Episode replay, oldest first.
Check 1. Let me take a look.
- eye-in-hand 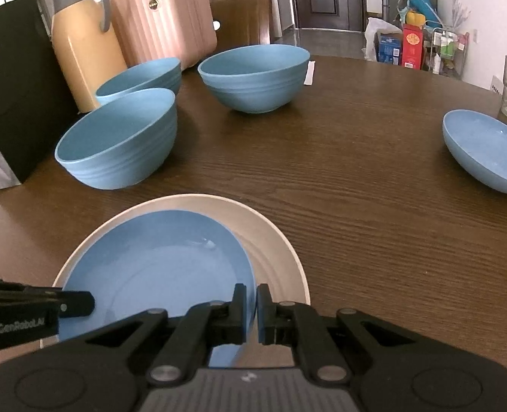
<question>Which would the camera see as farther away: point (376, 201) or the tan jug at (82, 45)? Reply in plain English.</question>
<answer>It's the tan jug at (82, 45).</answer>
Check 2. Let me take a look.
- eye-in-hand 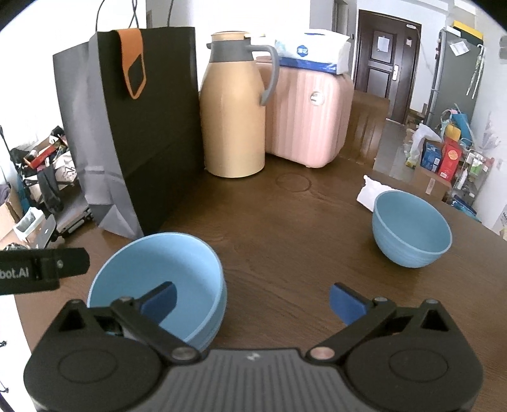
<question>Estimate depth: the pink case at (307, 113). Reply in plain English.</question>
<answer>44.8 cm, roughly.</answer>
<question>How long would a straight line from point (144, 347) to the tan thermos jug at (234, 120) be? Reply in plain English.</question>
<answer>Somewhere around 44.3 cm.</answer>
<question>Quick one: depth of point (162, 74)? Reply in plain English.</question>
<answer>28.5 cm from the camera.</answer>
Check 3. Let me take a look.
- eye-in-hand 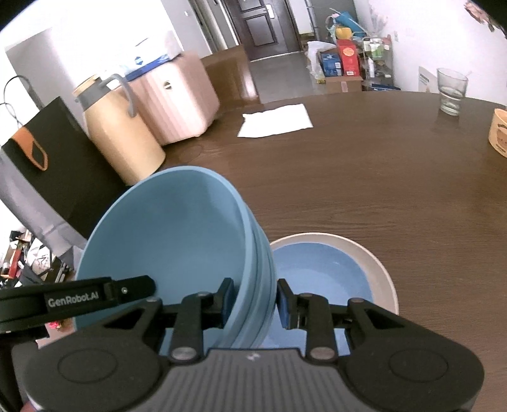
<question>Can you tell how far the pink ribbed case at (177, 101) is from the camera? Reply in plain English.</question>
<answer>Approximately 50.6 cm.</answer>
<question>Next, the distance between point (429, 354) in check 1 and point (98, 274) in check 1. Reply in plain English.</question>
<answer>20.1 cm or so.</answer>
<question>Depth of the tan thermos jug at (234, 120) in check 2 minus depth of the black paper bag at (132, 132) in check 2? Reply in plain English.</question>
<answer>The tan thermos jug at (234, 120) in check 2 is 15.7 cm farther back.</answer>
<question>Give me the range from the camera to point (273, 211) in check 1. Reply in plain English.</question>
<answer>24.4 cm.</answer>
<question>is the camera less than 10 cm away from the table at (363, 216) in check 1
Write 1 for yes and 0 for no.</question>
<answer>0</answer>
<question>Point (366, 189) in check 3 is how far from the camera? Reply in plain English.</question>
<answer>About 33.8 cm from the camera.</answer>
